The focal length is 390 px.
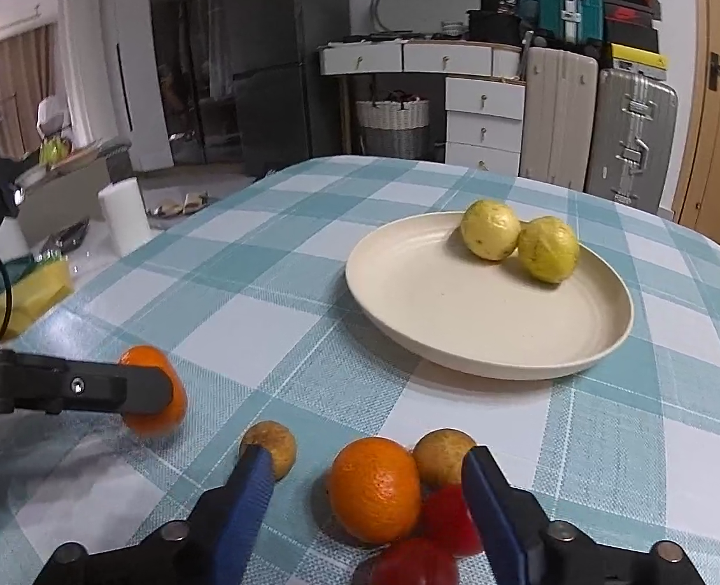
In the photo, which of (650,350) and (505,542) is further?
(650,350)

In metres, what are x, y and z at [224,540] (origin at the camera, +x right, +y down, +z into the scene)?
(-0.031, 0.054, 0.071)

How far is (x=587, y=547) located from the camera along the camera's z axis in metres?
0.057

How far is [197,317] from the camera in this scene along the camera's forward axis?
0.271m

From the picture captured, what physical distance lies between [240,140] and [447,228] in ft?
7.150

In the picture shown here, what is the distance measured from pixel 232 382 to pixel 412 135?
69.44 inches

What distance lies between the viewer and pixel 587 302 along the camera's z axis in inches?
9.88

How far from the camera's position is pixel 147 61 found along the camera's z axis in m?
2.178

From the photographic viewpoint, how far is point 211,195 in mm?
2059

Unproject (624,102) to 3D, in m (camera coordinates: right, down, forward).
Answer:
(1.015, -0.809, 1.151)

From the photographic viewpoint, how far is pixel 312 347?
0.234m

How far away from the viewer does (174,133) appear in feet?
8.172

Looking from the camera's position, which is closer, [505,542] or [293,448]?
[505,542]

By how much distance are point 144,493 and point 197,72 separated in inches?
106.84

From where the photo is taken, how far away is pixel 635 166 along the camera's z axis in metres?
1.247

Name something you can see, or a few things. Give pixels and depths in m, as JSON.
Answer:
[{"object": "held orange", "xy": [158, 418], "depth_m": 0.139}, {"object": "cream plate", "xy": [475, 325], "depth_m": 0.237}]

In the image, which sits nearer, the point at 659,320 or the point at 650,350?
the point at 650,350

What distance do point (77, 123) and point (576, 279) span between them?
11.576ft
